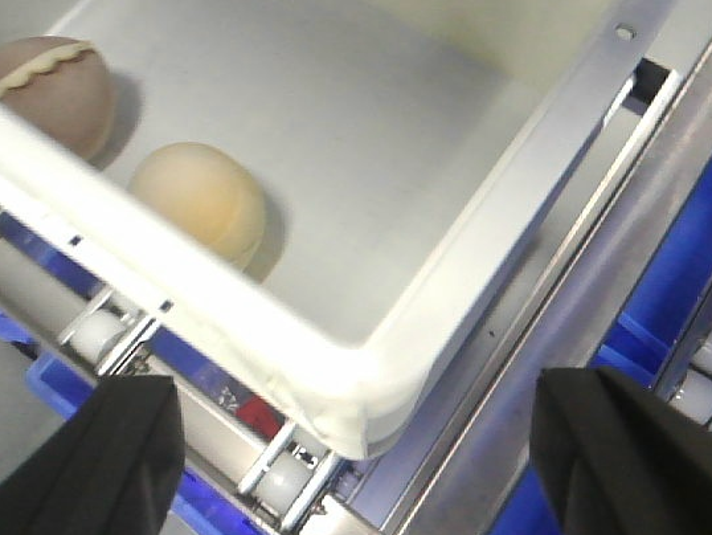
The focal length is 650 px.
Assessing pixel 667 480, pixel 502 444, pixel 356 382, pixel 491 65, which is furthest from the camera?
pixel 491 65

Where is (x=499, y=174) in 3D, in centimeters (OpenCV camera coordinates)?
(4.3, -2.8, 19.5)

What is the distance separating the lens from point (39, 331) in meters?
0.41

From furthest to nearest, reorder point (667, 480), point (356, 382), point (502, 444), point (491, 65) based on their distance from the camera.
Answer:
point (491, 65)
point (502, 444)
point (356, 382)
point (667, 480)

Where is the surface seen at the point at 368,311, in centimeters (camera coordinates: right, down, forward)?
(0.8, 2.7, 39.5)

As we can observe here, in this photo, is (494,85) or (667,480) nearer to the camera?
(667,480)

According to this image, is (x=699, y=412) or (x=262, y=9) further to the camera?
(x=262, y=9)

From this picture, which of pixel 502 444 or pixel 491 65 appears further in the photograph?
pixel 491 65

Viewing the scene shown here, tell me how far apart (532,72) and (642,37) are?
0.18m

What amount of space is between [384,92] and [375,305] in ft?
0.49

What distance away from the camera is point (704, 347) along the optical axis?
1.287ft

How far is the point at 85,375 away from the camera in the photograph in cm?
39.3

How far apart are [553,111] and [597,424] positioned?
0.436 ft

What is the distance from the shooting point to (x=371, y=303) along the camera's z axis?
39.8 cm

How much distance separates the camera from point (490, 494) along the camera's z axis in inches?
13.37

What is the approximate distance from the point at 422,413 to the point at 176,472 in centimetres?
26.5

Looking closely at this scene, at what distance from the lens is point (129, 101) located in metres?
0.46

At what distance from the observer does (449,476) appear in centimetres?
34.8

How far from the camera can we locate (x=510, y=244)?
0.606ft

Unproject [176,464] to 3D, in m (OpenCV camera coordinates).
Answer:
(-0.030, 0.033, 0.113)

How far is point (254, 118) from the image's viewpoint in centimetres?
44.8

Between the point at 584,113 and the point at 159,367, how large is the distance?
0.999ft

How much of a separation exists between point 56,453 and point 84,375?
327 mm
